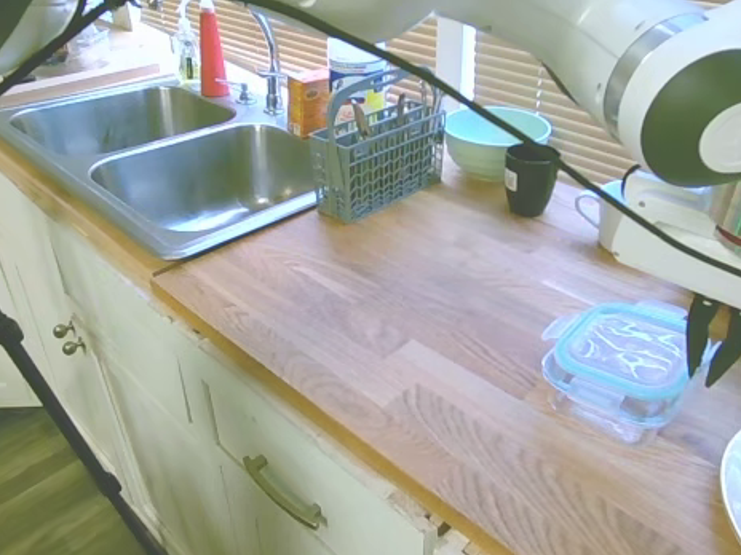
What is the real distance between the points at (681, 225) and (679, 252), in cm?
2.3
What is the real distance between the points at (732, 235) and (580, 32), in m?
0.18
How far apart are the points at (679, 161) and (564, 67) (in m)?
0.12
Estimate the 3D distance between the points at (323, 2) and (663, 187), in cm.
32.8
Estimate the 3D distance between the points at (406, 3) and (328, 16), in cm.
3.5
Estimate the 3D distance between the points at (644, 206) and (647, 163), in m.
0.14
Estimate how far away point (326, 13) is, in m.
0.27
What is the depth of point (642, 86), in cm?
35.2
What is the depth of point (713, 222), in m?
0.46
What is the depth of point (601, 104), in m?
0.40
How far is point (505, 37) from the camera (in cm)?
41.5
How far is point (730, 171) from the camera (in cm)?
35.1
